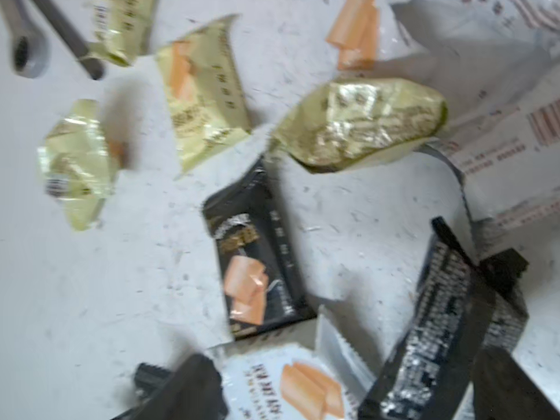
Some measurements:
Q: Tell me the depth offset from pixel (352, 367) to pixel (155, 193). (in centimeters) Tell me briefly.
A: Pixel (155, 193) sits 6.9 centimetres further back.
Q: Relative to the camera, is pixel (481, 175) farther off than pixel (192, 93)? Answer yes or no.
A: No
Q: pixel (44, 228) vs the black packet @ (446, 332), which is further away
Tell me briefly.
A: That would be pixel (44, 228).
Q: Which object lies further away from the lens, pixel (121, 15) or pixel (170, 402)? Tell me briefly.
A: The farther one is pixel (121, 15).
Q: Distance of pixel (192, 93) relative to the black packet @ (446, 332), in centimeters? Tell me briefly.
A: It comes to 16.0 centimetres.
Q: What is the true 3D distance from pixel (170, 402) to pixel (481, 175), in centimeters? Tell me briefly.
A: 11.5 centimetres
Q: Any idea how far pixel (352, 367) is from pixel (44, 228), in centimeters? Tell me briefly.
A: Somewhere around 24.3 centimetres.
